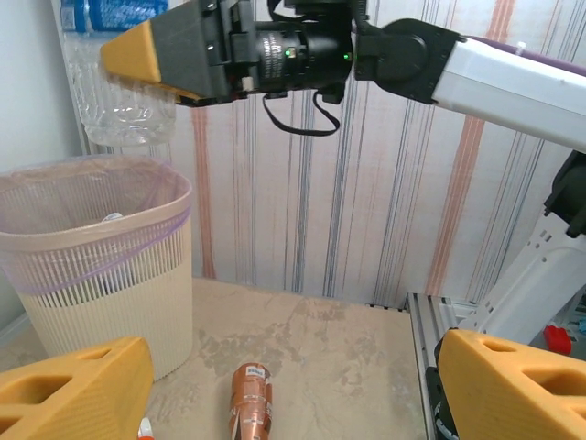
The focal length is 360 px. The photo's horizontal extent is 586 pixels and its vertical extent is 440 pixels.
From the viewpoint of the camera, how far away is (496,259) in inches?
28.56

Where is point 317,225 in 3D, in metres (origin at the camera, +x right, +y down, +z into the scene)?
(0.061, 0.018, 0.777)

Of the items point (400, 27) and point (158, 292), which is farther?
point (158, 292)

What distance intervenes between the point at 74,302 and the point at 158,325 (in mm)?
131

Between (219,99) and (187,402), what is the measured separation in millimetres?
457

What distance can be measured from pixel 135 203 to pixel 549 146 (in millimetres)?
739

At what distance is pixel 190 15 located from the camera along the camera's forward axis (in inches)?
8.88

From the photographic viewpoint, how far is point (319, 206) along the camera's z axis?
758 millimetres

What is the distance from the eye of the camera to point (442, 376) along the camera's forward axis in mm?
93

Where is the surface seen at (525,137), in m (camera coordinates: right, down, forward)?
(0.417, -0.141, 0.625)

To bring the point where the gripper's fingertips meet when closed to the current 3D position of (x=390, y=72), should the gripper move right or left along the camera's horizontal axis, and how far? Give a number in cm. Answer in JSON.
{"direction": "right", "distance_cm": 8.2}

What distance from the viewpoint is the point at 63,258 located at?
38.7cm

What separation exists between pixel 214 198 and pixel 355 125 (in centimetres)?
34.6

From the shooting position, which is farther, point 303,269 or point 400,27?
point 303,269

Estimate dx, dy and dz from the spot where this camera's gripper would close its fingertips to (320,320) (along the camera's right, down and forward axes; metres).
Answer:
(0.060, 0.169, 0.613)

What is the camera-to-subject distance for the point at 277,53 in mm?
281

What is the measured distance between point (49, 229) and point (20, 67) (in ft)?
1.13

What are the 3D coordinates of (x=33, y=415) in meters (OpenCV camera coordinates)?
(-0.042, 0.032, 0.058)

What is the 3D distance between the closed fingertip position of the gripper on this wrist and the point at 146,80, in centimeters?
20.2

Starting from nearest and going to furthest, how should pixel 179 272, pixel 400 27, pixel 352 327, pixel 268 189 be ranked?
pixel 400 27 < pixel 179 272 < pixel 352 327 < pixel 268 189

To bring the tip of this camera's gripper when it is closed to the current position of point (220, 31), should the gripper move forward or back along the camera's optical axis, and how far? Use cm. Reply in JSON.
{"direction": "forward", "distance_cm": 15.1}

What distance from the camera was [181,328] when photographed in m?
0.56

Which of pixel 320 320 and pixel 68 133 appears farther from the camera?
pixel 68 133

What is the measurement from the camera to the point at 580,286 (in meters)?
0.37

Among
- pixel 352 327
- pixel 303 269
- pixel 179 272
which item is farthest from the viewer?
pixel 303 269

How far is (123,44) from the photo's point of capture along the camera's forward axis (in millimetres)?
222

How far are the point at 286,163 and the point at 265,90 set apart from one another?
44.0 centimetres
